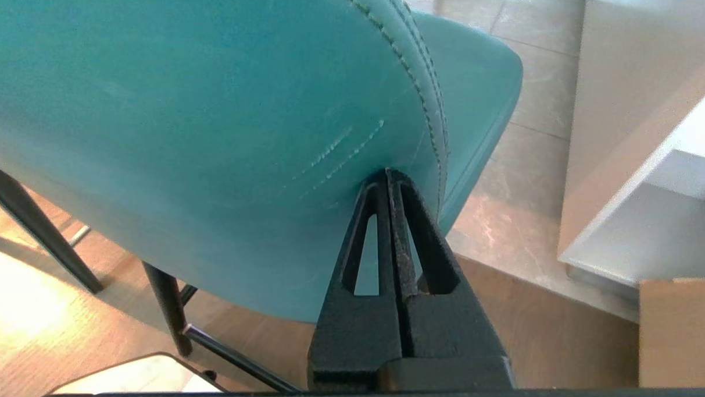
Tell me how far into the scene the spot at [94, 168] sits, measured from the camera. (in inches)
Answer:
6.0 inches
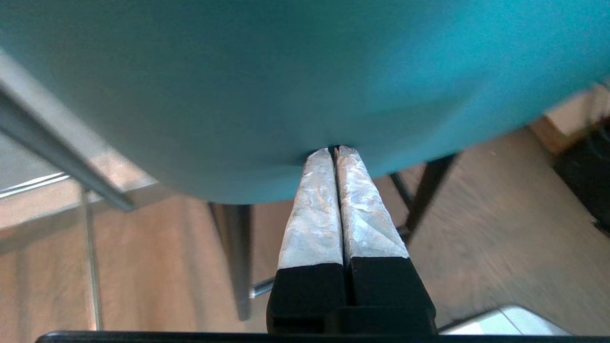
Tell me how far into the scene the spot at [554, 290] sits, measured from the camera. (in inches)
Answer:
28.2 inches
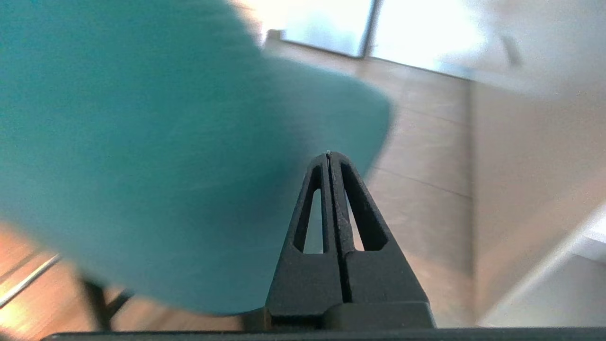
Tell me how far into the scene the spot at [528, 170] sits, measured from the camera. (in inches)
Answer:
27.2 inches
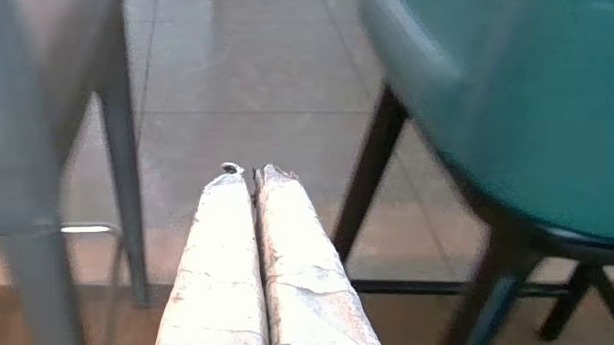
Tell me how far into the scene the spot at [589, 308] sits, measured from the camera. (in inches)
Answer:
41.6 inches
